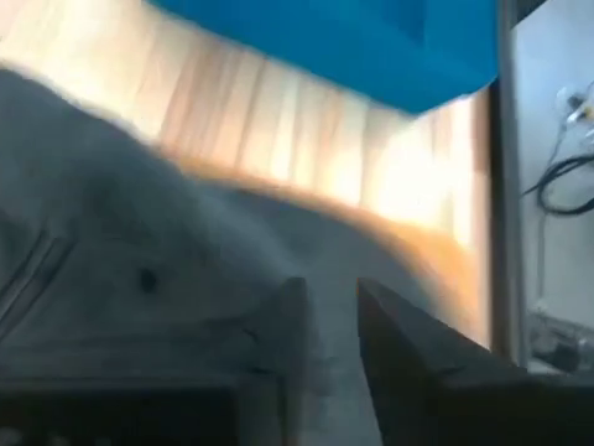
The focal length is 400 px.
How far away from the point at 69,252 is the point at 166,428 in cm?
20.1

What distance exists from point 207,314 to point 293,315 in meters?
0.154

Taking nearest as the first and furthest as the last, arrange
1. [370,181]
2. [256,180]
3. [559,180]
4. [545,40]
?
[256,180] → [370,181] → [559,180] → [545,40]

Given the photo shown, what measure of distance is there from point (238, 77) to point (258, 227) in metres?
0.107

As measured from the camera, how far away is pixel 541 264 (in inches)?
66.52

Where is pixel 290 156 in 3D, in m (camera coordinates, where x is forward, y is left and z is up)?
(0.278, 0.005, 0.046)

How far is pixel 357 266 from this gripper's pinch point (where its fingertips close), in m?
0.169

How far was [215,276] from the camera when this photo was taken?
230 millimetres

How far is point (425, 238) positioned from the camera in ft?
1.025

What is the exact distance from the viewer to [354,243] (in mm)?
281

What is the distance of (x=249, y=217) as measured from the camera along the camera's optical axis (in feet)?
0.833

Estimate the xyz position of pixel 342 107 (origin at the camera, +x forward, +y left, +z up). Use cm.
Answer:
(30.9, -3.5, 8.9)

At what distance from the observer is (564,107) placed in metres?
2.102

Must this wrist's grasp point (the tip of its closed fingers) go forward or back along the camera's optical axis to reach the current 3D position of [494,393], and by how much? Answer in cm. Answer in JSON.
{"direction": "back", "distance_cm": 5.9}

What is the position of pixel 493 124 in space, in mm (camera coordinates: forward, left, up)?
(376, -185, 93)

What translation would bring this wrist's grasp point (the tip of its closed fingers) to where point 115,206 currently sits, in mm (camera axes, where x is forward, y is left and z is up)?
(110, 110, 28)

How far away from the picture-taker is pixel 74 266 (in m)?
0.206

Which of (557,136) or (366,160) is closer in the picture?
(366,160)

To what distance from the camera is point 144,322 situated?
0.210 m

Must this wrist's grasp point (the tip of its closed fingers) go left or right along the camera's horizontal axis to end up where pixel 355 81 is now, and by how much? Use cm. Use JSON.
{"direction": "right", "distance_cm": 3.4}

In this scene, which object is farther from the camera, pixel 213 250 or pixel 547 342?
pixel 547 342

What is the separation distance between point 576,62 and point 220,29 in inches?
107.30

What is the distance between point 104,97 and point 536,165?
6.737 ft

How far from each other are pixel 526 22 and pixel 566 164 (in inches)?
33.20

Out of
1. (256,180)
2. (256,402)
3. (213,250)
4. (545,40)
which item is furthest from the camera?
(545,40)

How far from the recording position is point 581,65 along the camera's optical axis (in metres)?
2.298
